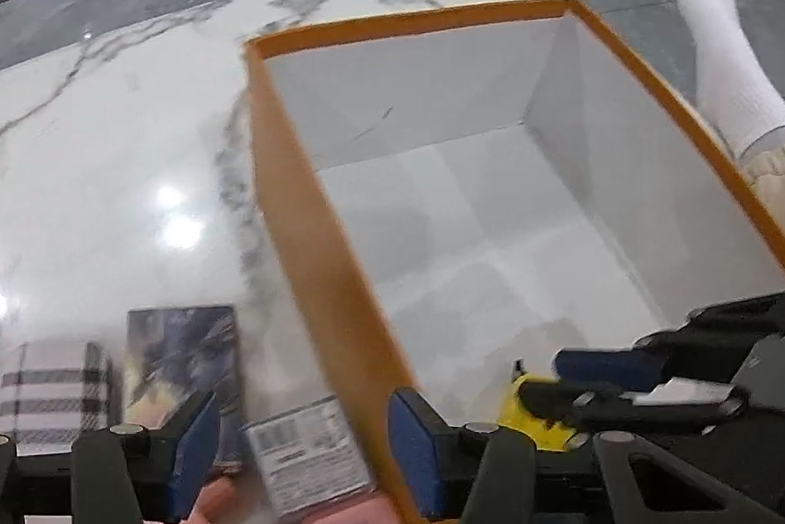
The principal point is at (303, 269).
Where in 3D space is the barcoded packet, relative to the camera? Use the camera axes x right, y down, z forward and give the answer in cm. (0.3, 8.3, 24.8)
